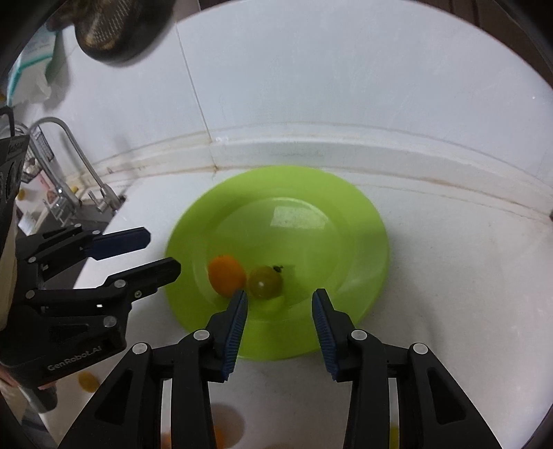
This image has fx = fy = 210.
How far does the surface at x=150, y=158 lie from the point of view of this shot? In cm, please. Just the number.
32.5

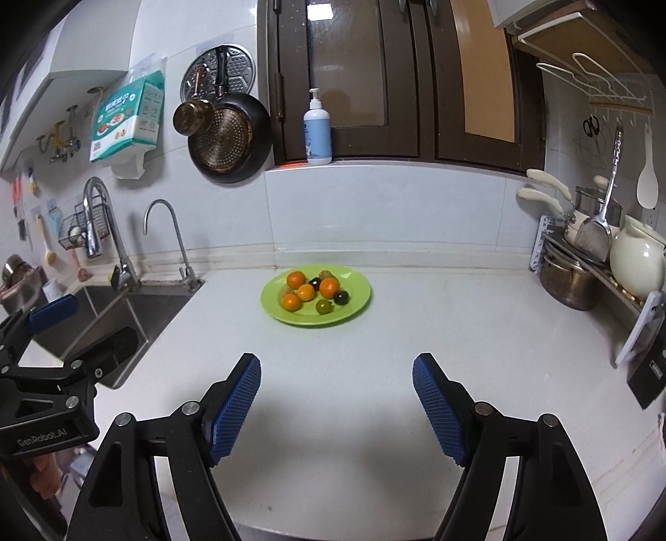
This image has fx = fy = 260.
How far does the surface at x=468, y=215 lie from the point of view of this shot? In cm, please. Just the number.
54.8

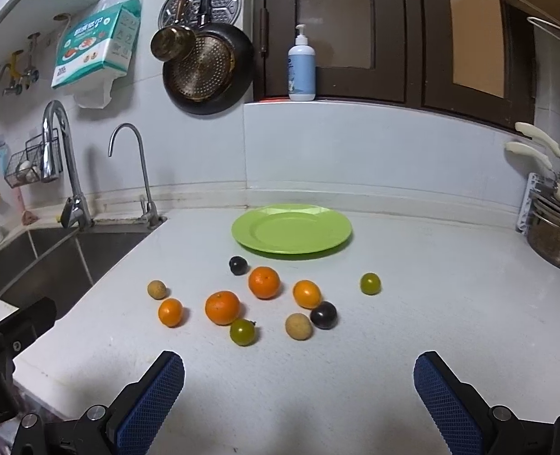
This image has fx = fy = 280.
How far does the surface at x=500, y=237 lie from the point of view of this shot? In cm, please. Just the number.
50.9

